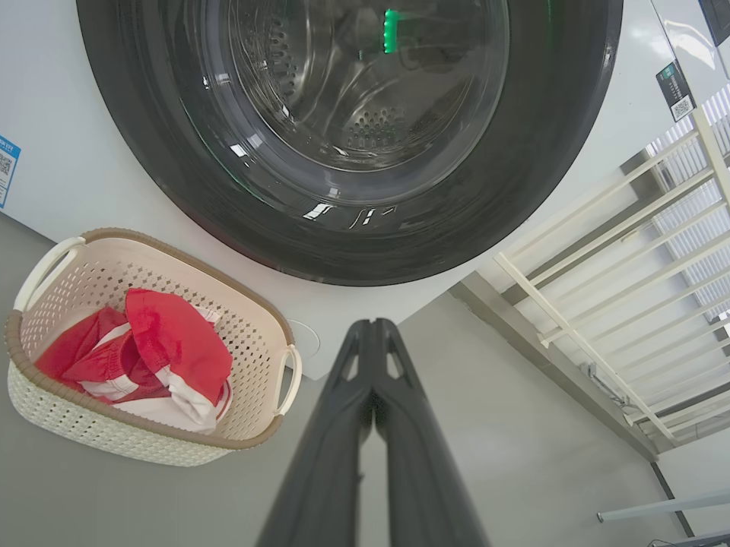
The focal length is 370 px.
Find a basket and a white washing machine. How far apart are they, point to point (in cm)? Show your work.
Basket: pixel (112, 260), depth ≈ 44.7 cm
White washing machine: pixel (331, 141), depth ≈ 45.5 cm
Offset across the image ≈ 30.4 cm
Depth offset = 45.5 - 44.7 = 0.8 cm
Distance = √(offset across the image² + depth offset²) = √(30.4² + 0.8²) = 30.4 cm
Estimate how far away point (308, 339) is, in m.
0.60
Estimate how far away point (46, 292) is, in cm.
35.1
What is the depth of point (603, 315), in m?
1.75
